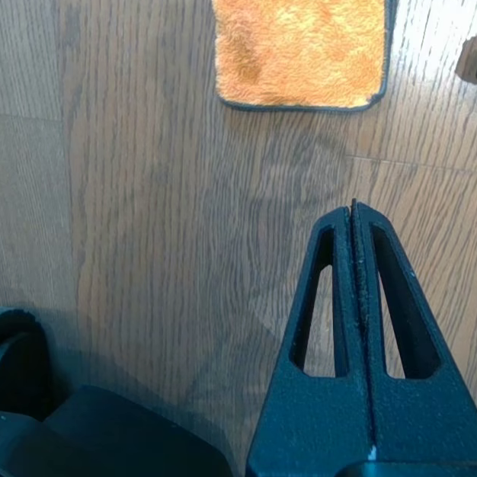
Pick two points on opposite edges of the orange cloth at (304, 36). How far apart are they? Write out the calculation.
Real size ~ 13.4 cm
Opposite edges: (216, 36), (384, 36)
Size in the image = 384 - 216 = 168 px
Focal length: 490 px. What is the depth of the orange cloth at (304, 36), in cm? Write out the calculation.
Distance = focal length * real size / size in the image = 490 * 13.4 / 168 = 39.1 cm
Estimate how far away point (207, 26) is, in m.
0.40
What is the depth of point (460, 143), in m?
0.42
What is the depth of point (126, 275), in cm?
48.5
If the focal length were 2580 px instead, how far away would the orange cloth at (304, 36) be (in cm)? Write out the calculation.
Distance = focal length * real size / size in the image = 2580 * 13.4 / 168 = 205.8 cm
